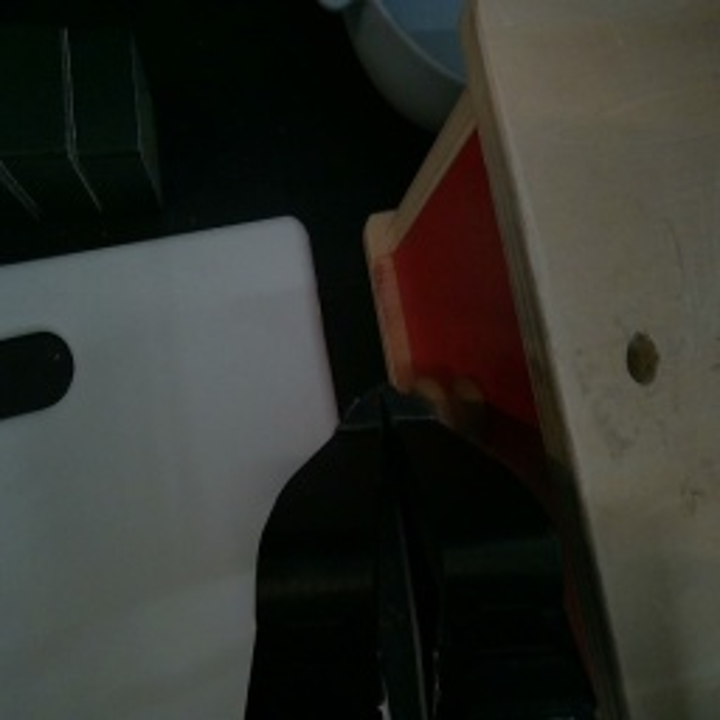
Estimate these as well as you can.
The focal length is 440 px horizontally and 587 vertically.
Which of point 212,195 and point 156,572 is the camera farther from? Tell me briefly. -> Point 212,195 is farther.
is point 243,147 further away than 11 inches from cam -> no
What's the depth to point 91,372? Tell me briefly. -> About 6.4 inches.
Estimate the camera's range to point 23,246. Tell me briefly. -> Its depth is about 6.5 inches.
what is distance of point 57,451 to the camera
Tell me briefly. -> 6.2 inches, roughly.
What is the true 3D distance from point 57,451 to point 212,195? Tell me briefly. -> About 3.7 inches apart.
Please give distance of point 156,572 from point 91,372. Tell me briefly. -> 2.4 inches or so.
